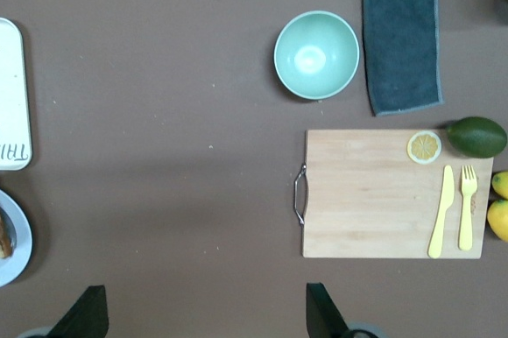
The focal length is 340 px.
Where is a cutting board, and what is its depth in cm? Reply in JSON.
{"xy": [372, 201], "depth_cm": 61.2}
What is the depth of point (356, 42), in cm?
52.4
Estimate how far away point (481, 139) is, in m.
0.526
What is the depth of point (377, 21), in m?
0.564
